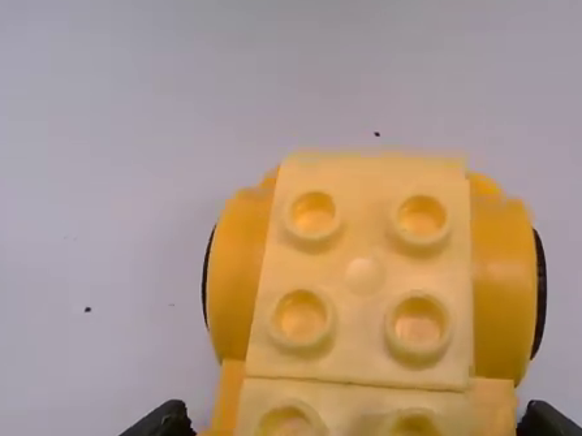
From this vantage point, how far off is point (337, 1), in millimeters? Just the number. 156
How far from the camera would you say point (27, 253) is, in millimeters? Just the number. 137
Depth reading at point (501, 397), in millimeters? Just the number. 76
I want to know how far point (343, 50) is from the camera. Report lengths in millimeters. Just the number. 147
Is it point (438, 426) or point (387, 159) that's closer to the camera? point (438, 426)
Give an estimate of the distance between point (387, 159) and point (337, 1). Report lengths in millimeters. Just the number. 93
